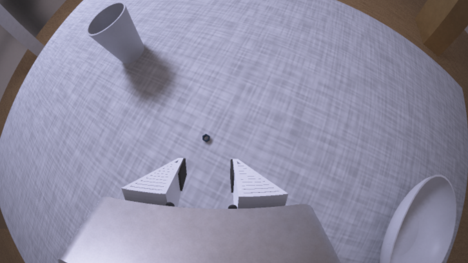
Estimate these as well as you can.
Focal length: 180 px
gripper pushed 0.054 m where it points... still short of the nut?
yes
vertical gripper-frame offset to the cup?
up 0.142 m
Along the gripper's forward direction, how far do the fingertips have left to the cup?
0.141 m
